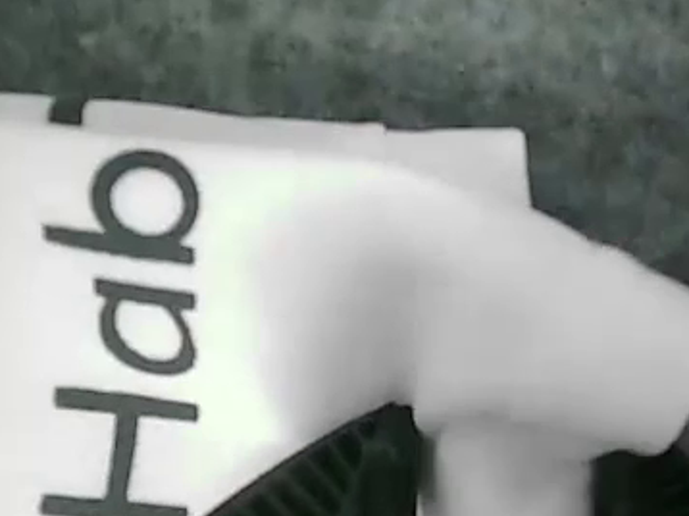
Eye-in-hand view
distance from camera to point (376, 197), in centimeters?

10.4 cm.

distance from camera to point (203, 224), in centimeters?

10.8 cm.

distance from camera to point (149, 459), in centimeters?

11.4 cm.

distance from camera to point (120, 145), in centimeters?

10.9 cm.

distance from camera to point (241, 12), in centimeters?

12.5 cm.

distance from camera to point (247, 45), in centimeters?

12.6 cm.

